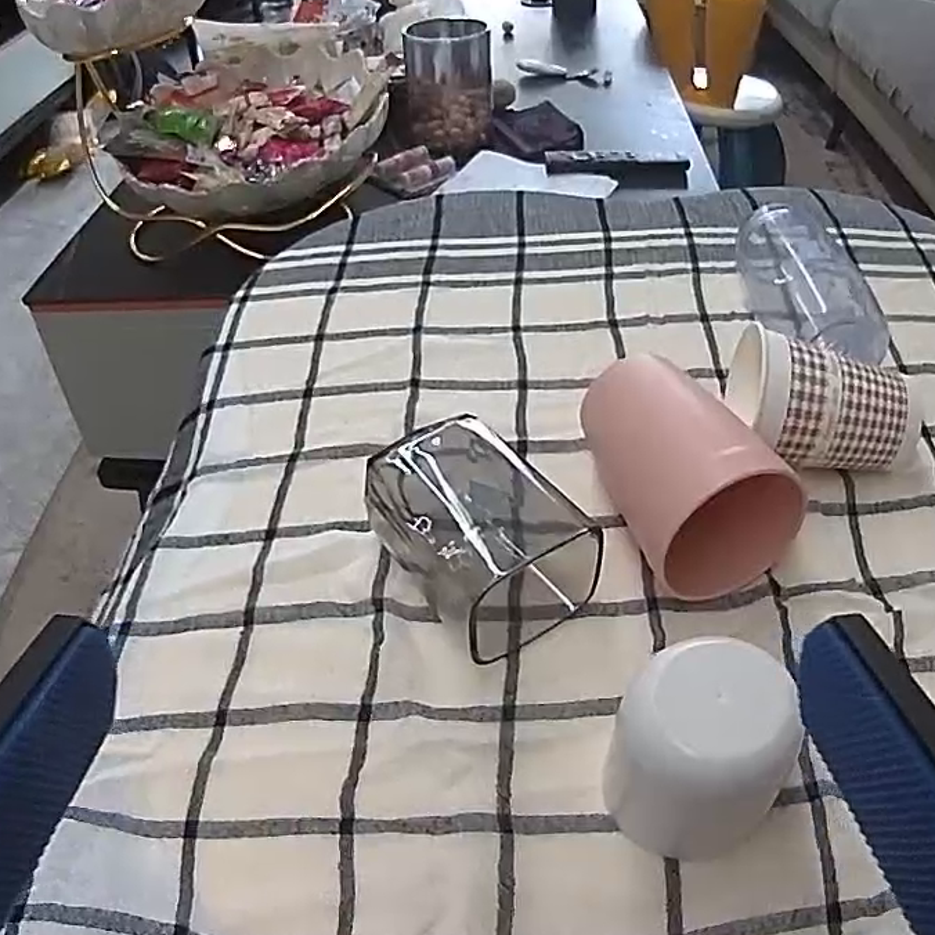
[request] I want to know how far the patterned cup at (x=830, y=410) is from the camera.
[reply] 14.8 inches
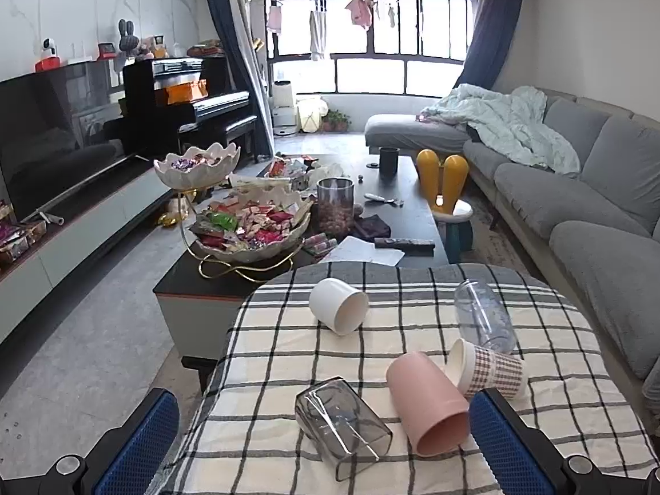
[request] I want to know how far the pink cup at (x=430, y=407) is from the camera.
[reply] 12.5 inches
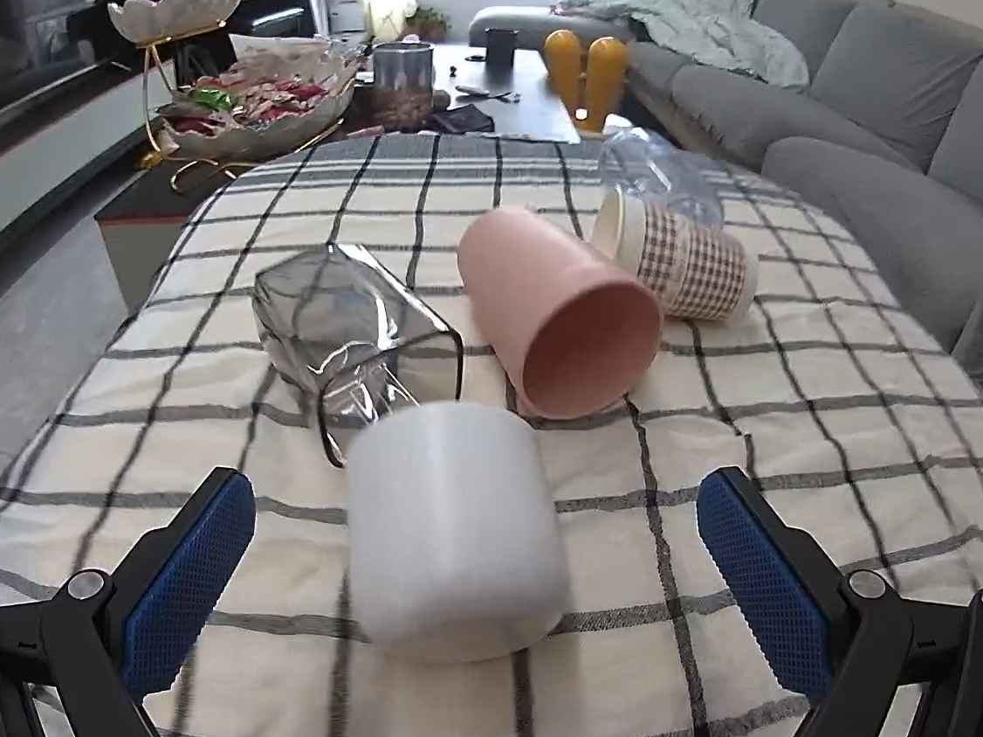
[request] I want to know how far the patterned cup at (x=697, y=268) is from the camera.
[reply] 10.8 inches
